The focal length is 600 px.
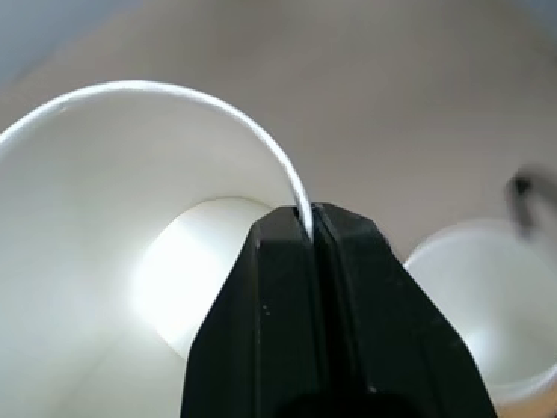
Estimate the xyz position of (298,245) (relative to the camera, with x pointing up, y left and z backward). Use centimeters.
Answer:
(-0.5, -0.2, -7.8)

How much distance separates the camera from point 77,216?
12.9cm

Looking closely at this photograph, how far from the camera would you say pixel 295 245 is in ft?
0.256

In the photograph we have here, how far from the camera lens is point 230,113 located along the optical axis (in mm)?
97

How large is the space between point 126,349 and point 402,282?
9.5 centimetres

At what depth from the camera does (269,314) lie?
0.067 metres

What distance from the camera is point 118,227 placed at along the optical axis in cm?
14.5

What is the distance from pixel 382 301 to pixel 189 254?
9.6 centimetres

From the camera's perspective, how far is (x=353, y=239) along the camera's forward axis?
77 millimetres

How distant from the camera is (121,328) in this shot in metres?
0.150

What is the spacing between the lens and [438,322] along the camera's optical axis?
0.224 ft

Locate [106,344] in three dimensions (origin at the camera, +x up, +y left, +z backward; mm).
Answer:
(-33, 41, -142)

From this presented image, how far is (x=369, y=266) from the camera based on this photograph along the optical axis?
7.3 centimetres

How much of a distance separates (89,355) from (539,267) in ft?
0.672

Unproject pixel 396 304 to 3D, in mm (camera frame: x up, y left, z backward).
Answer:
(-11, -13, -69)
